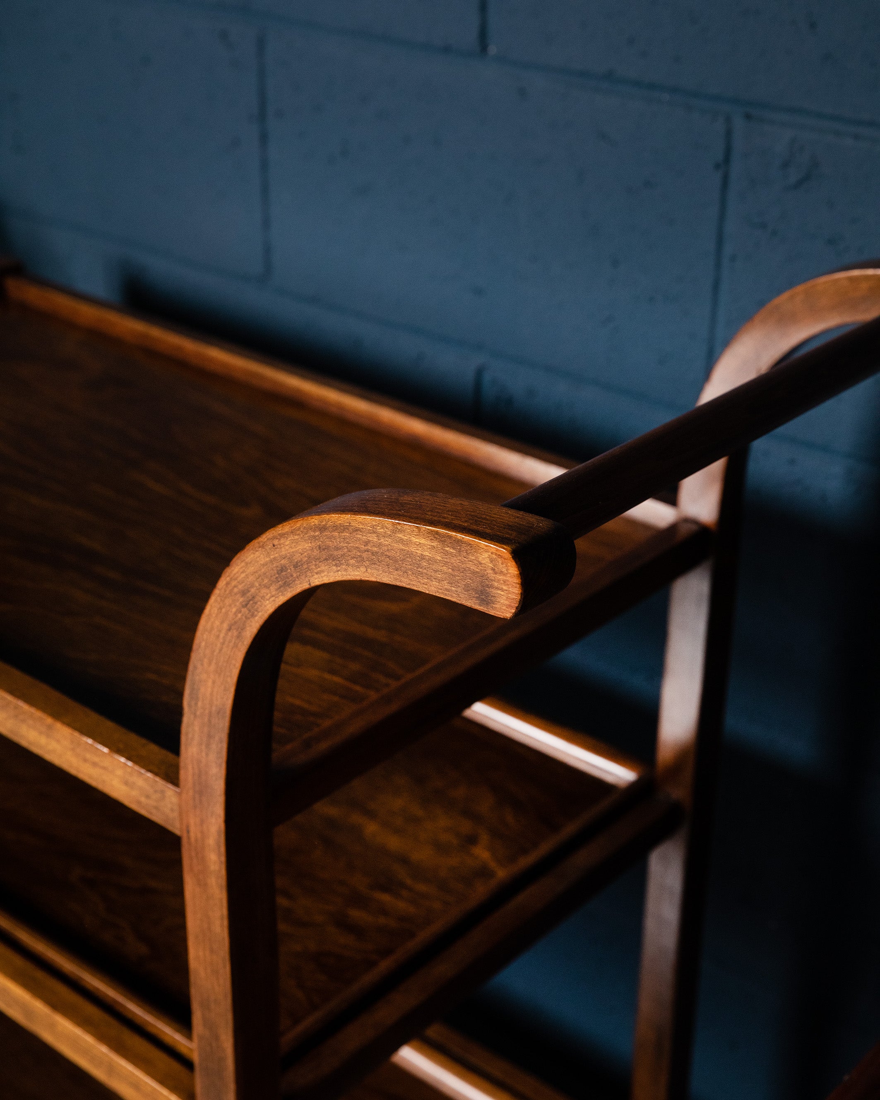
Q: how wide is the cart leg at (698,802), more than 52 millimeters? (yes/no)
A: No
